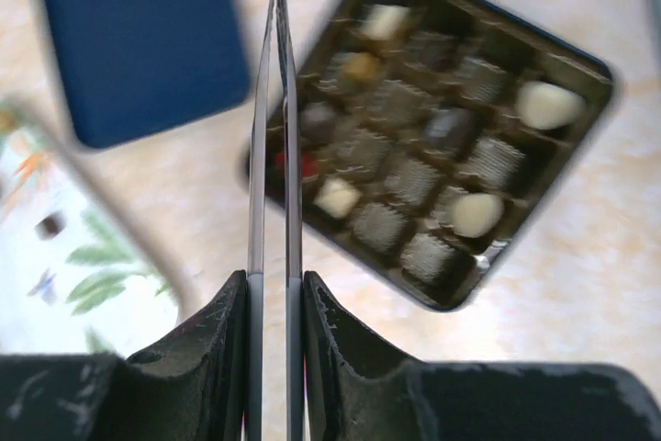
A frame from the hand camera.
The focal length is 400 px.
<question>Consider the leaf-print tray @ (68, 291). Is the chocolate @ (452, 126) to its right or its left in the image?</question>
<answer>right</answer>
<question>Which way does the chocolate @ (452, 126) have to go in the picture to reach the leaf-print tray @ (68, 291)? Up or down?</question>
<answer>down</answer>
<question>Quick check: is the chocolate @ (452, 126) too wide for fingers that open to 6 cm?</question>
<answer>no</answer>
